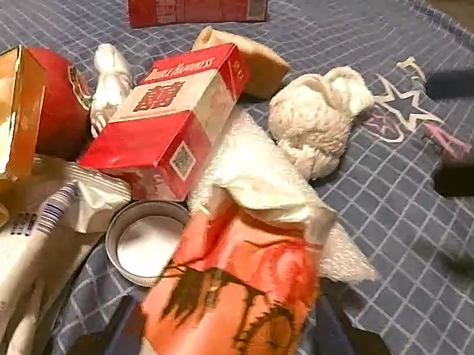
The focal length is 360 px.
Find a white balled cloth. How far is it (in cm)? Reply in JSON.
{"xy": [314, 119], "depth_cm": 16.0}
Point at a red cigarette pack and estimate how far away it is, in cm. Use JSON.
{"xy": [169, 124], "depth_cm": 13.5}
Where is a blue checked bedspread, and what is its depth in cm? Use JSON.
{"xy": [428, 205], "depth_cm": 17.5}
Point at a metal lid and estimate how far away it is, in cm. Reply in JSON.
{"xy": [148, 249], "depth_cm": 14.3}
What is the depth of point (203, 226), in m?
0.12
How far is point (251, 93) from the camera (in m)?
0.21
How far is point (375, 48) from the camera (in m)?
0.28
